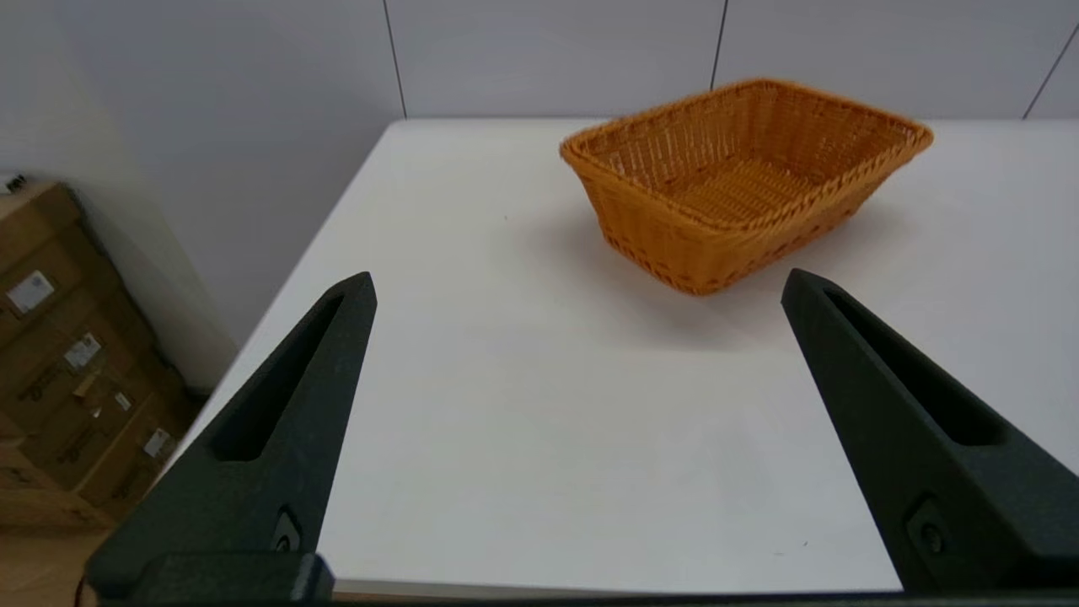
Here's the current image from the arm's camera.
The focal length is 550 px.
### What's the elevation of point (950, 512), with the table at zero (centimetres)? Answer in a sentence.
Its height is 21.1 centimetres.

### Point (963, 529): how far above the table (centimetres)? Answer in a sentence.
Its height is 21.2 centimetres.

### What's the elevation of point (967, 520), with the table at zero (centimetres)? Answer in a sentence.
Its height is 21.3 centimetres.

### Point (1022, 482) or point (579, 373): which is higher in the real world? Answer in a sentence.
It's point (1022, 482).

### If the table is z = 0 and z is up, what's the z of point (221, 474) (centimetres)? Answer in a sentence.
It's 21.9 centimetres up.

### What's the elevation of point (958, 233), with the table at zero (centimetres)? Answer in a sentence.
It's 0.0 centimetres up.

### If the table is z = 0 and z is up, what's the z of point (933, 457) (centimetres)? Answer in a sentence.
Its height is 21.4 centimetres.

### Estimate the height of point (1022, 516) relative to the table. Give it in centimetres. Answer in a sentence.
It's 21.9 centimetres up.

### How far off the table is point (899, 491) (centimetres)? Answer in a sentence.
It's 20.3 centimetres up.

